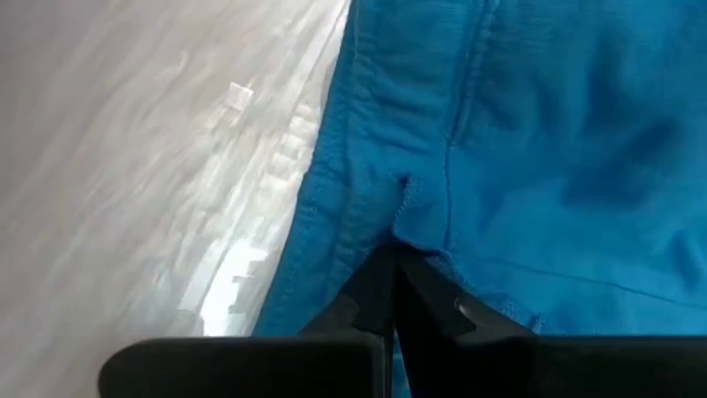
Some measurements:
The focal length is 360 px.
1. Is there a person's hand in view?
No, there is no hand in view.
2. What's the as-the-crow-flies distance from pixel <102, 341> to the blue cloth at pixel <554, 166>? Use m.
0.151 meters
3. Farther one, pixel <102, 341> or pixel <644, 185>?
pixel <644, 185>
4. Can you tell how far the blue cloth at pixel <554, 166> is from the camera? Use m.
0.125 meters
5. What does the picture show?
A close-up of blue fabric with stitched seams on a pale, shiny surface, with black gripper parts at the bottom edge.
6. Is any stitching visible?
Yes, along the seams.
